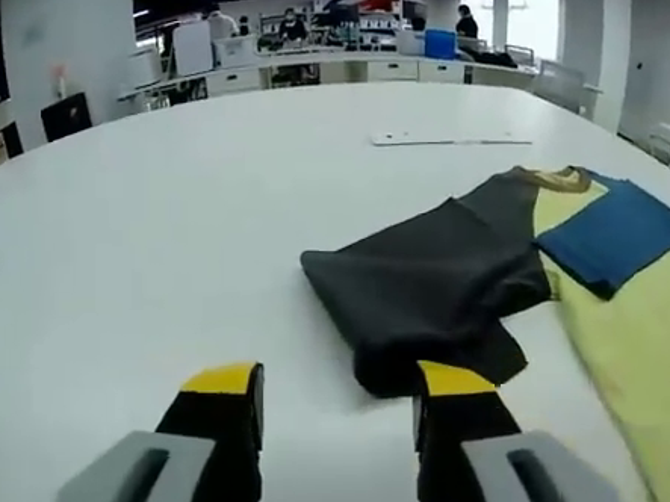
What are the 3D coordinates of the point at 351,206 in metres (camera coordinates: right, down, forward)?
(0.016, -0.042, 0.301)

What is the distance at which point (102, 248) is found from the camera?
0.856ft

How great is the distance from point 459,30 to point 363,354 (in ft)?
17.399

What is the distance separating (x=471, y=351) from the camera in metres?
0.163

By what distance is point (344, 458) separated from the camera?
125 millimetres

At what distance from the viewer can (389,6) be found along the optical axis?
4967 millimetres

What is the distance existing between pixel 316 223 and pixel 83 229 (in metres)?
0.283

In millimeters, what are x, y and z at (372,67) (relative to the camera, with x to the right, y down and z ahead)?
(279, -1331, 2039)

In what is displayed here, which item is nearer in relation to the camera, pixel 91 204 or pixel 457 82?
pixel 91 204

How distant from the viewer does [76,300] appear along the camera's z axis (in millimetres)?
204

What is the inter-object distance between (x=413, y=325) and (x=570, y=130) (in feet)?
2.331

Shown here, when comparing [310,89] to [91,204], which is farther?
[310,89]

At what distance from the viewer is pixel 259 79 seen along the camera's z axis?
193.5 centimetres

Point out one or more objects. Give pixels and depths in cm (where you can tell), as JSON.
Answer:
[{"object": "white table", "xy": [138, 223], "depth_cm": 29.6}, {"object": "blue sleeve", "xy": [614, 236]}, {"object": "thin white strip", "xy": [440, 141], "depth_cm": 44.5}, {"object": "dark grey sleeve", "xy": [431, 294], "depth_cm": 18.8}]

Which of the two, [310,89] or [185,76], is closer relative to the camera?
[310,89]

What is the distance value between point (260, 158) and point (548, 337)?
391 mm

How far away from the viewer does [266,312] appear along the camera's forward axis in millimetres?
200

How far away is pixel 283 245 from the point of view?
0.256m
